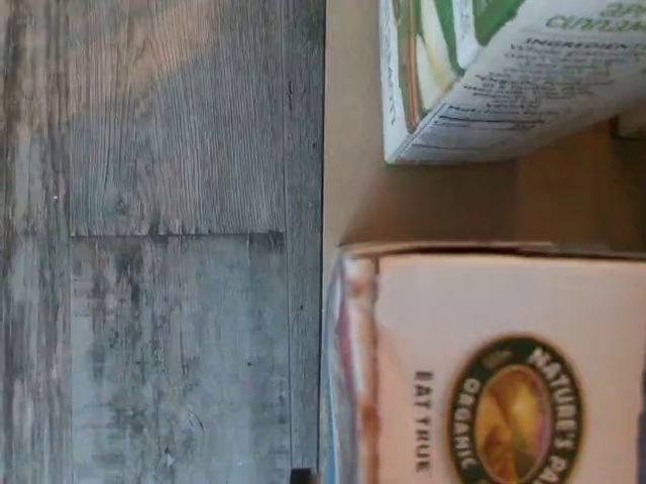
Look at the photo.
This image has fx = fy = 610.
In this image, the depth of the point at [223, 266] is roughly 37.3 cm.
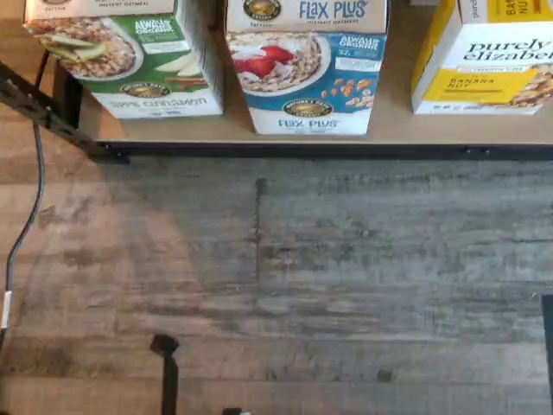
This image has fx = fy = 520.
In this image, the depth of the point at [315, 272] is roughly 64.5 cm.
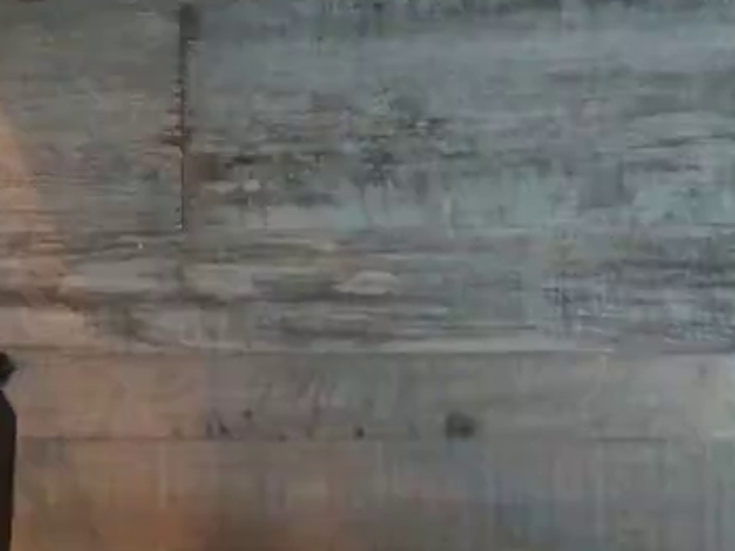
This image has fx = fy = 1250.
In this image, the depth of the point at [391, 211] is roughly 71.1 cm.
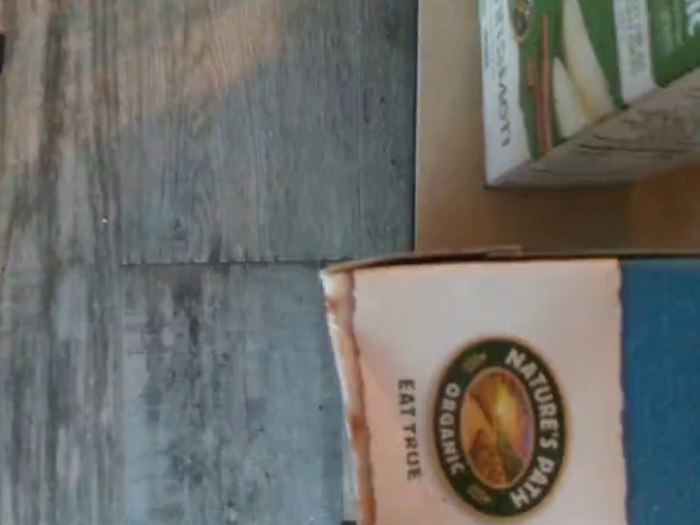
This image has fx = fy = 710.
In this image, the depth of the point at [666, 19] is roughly 13.6 cm.
